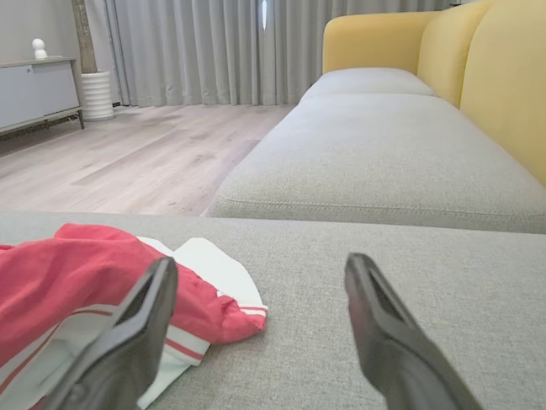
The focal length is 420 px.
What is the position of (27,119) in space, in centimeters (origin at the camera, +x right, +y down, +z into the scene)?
(-152.6, -52.8, 253.9)

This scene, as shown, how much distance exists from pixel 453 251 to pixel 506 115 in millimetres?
774

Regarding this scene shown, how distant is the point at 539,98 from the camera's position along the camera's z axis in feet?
2.74

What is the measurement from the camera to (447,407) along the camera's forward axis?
6.3 cm

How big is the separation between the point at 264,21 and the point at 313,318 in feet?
12.20

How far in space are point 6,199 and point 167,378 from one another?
6.021 feet

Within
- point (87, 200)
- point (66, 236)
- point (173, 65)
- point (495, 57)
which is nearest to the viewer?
point (66, 236)

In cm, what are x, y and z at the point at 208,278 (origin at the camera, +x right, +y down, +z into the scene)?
(-5.4, 6.1, 34.0)

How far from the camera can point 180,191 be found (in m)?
1.74

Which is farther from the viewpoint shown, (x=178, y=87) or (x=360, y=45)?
(x=178, y=87)

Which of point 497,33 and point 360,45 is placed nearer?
point 497,33

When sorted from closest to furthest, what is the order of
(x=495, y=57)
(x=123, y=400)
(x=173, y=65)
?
1. (x=123, y=400)
2. (x=495, y=57)
3. (x=173, y=65)

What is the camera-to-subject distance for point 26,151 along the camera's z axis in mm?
2516

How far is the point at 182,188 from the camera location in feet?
5.77

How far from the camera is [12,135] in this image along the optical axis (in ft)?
9.50

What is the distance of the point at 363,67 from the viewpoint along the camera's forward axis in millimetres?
2758

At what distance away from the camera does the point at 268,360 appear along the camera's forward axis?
0.845ft

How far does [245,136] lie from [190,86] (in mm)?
1556

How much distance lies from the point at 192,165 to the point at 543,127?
5.150 ft

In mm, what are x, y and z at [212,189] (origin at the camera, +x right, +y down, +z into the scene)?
(-256, -66, 1743)

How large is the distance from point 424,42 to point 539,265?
2405 mm

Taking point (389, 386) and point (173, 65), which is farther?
point (173, 65)

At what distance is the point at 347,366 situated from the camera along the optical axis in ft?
0.83
